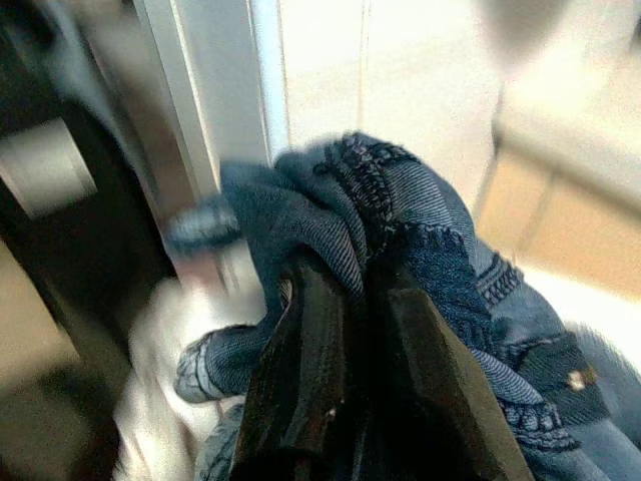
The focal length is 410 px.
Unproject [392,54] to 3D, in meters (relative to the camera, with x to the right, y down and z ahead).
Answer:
(0.047, -0.119, 0.267)

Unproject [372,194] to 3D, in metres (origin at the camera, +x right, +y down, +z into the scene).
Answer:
(0.013, -0.010, 0.101)

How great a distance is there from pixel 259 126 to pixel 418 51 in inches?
4.82

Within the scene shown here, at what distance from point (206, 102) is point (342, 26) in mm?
110

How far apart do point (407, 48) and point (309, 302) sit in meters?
0.249

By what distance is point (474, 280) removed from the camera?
10.1cm

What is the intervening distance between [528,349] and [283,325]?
0.324 ft

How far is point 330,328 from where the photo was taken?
0.066 metres

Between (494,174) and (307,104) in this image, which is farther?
(494,174)

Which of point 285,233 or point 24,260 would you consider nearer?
point 285,233

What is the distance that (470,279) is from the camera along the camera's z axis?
101 mm

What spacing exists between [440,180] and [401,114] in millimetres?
214

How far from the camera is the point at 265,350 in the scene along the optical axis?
66 millimetres

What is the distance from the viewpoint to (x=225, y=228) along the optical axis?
136mm

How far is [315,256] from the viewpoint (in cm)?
8.6

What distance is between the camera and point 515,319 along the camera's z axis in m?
0.133

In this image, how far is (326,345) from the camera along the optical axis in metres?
0.063

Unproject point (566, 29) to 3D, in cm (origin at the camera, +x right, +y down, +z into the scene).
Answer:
(22.1, -18.5, 36.5)

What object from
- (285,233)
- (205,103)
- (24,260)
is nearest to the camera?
(285,233)

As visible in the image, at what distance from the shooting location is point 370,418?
0.067 m

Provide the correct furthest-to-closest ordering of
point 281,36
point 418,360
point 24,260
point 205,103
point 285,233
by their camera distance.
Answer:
point 24,260 > point 205,103 > point 281,36 > point 285,233 > point 418,360

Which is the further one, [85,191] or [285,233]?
[85,191]

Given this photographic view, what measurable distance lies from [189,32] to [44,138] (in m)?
0.182
